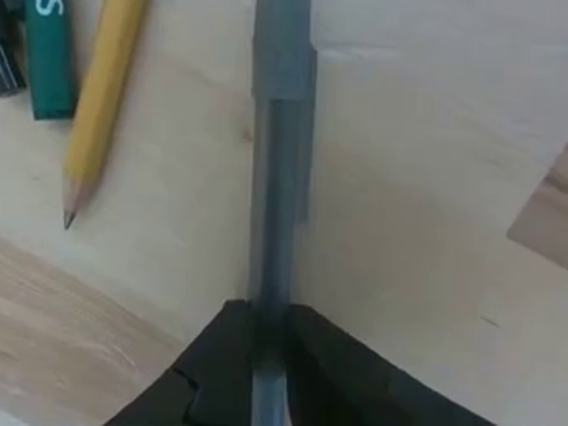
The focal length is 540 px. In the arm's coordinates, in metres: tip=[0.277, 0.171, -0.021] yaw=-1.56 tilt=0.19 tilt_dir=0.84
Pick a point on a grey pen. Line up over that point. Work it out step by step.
Grey pen: pixel (280, 129)
Where the gripper would land: (268, 321)
Gap right in the image ~ 0.000 m
Gap up in the image ~ 0.038 m
Image right, in the arm's axes = (cos(yaw), sin(yaw)) = (cos(-1.56), sin(-1.56)) = (0.011, -1.000)
Image up, in the arm's axes = (-sin(yaw), cos(yaw)) = (1.000, 0.011)
Move = gap right * image right + gap up * image up = 0.000 * (0.011, -1.000) + 0.038 * (1.000, 0.011) = (0.038, 0.000) m
New position = tip + move = (0.277, 0.171) + (0.038, 0.000) = (0.315, 0.171) m
Length of the move = sqrt(0.038**2 + 0.000**2) = 0.038 m
Lined up before moving (within 0.02 m)? 0.038 >= 0.02, so no
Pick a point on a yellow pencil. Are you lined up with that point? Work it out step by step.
Yellow pencil: pixel (107, 63)
Where the gripper would land: (268, 321)
Gap right in the image ~ -0.031 m
Gap up in the image ~ 0.049 m
Image right, in the arm's axes = (cos(yaw), sin(yaw)) = (cos(-1.56), sin(-1.56)) = (0.011, -1.000)
Image up, in the arm's axes = (-sin(yaw), cos(yaw)) = (1.000, 0.011)
Move = gap right * image right + gap up * image up = -0.031 * (0.011, -1.000) + 0.049 * (1.000, 0.011) = (0.049, 0.032) m
New position = tip + move = (0.277, 0.171) + (0.049, 0.032) = (0.326, 0.203) m
Length of the move = sqrt(0.049**2 + 0.032**2) = 0.059 m
Lined up (within 0.02 m)? 0.059 >= 0.02, so no
